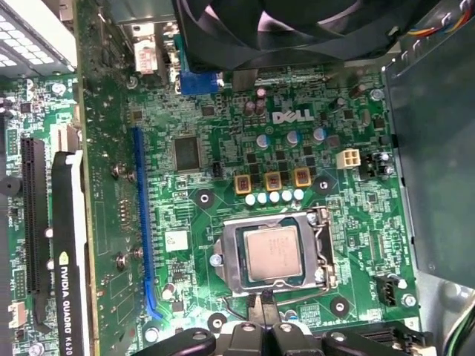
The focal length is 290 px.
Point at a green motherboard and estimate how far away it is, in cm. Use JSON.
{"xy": [356, 222], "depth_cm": 18.4}
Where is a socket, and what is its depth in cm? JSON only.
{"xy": [318, 256], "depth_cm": 17.9}
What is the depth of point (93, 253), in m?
0.107
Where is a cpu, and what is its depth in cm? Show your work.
Location: (273, 253)
Opposite edges: (247, 256), (299, 250)
Size in the image = sqrt((299 - 247)^2 + (256 - 250)^2) = 52 px
Real size ≈ 3.2 cm
Distance = focal length * real size / size in the image = 290 * 3.2 / 52 = 17.8 cm
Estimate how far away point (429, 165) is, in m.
0.172
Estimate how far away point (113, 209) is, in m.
0.129
